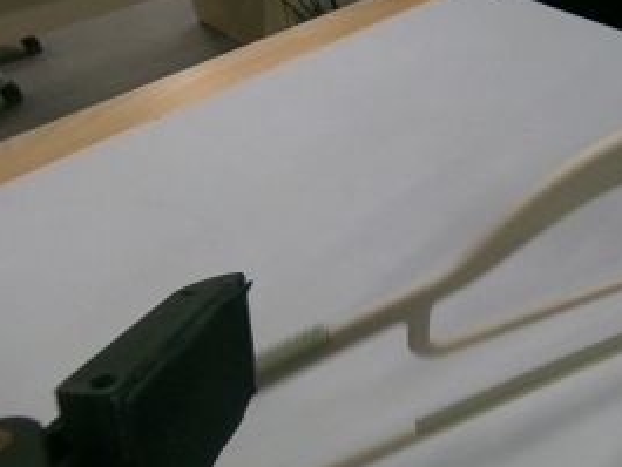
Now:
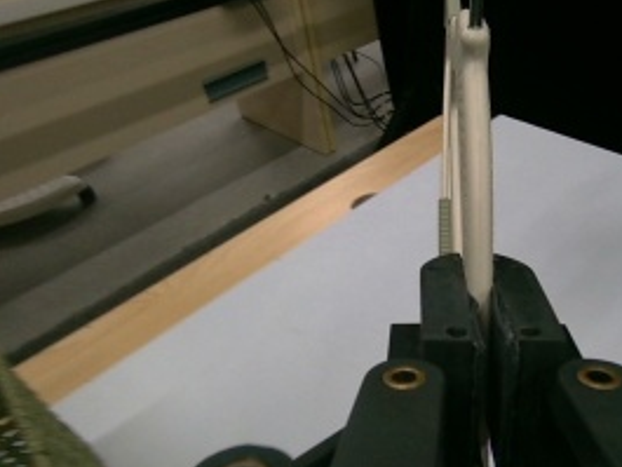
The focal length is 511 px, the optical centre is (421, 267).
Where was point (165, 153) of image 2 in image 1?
[108, 55]
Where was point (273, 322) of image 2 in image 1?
[128, 192]
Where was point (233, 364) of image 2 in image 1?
[57, 241]
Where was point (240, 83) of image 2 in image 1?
out of view
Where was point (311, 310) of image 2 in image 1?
[183, 180]
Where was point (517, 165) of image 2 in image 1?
[486, 33]
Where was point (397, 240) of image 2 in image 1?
[318, 105]
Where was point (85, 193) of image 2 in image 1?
[8, 91]
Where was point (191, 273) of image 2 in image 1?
[42, 135]
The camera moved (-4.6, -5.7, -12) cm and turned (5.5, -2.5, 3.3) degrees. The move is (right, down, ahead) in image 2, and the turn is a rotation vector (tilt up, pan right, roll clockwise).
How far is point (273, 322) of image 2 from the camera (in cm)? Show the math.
Same point in image 1: (128, 192)
Lens distortion: small
With the camera's turn undone = (128, 192) rotated by (-5.5, 2.5, -3.3) degrees = (157, 258)
Disparity in x = 157 − 273 = -116 px
Pixels from centre = 157 − 421 = -264 px
Depth = (focal length × move right − pixels from centre × move ahead) ÷ disparity = (511 × (-4.6) − (-264) × (-12)) ÷ (-116) = (-2350.6 − 3168) ÷ (-116) = -5518.6 ÷ (-116) = 47.6 cm
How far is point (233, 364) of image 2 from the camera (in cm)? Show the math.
Same point in image 1: (57, 241)
Lens distortion: small
With the camera's turn undone = (57, 241) rotated by (-5.5, 2.5, -3.3) degrees = (90, 310)
Disparity in x = 90 − 233 = -143 px
Pixels from centre = 90 − 421 = -331 px
Depth = (focal length × move right − pixels from centre × move ahead) ÷ disparity = (511 × (-4.6) − (-331) × (-12)) ÷ (-143) = (-2350.6 − 3972) ÷ (-143) = -6322.6 ÷ (-143) = 44.2 cm
